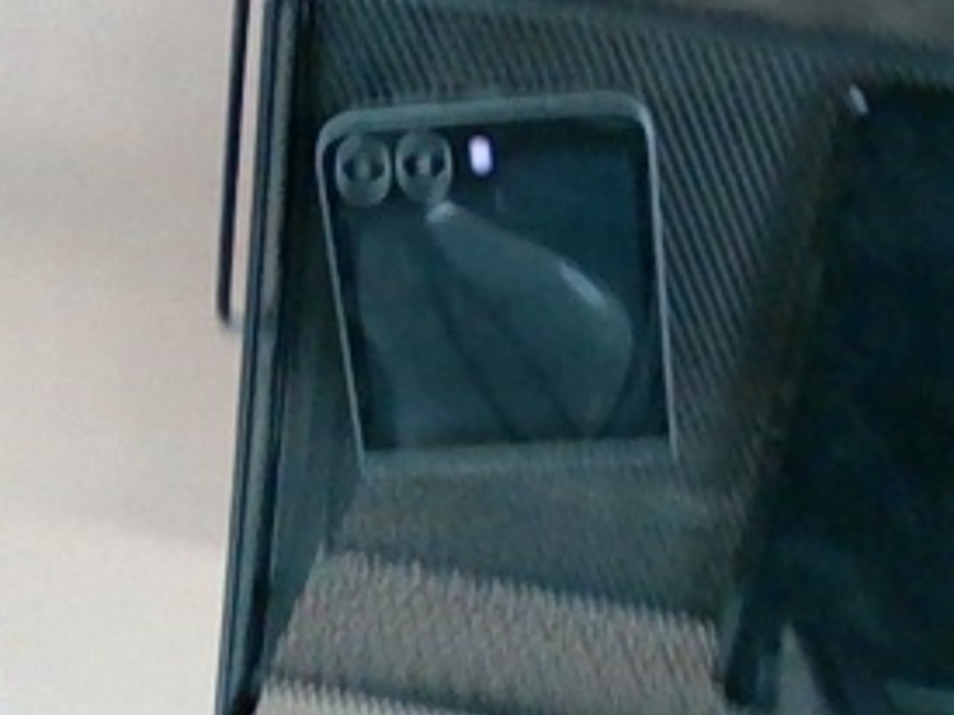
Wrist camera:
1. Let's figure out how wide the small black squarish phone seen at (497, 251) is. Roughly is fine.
7 centimeters
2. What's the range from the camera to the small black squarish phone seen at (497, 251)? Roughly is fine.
30 centimeters
